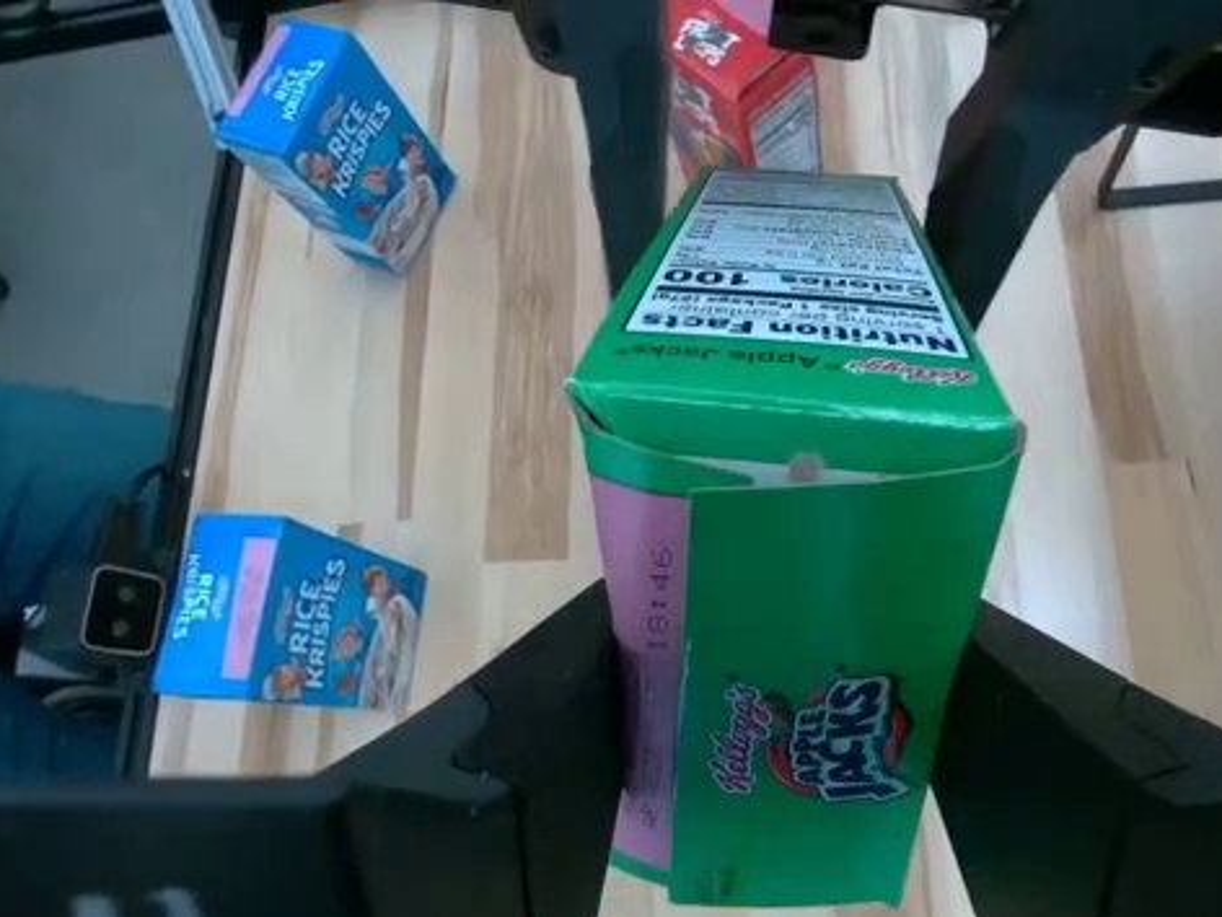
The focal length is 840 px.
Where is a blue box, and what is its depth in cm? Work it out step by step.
Location: (319, 128)
Opposite edges: (257, 64), (434, 219)
Size in the image = sqrt((434 - 257)^2 + (219 - 64)^2) = 235 px
True size ≈ 12.4 cm
Distance = focal length * true size / size in the image = 840 * 12.4 / 235 = 44.3 cm
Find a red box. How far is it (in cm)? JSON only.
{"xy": [744, 86], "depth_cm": 35.2}
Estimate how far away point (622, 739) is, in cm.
9.5
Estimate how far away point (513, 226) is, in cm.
50.5
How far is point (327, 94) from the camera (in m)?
0.41
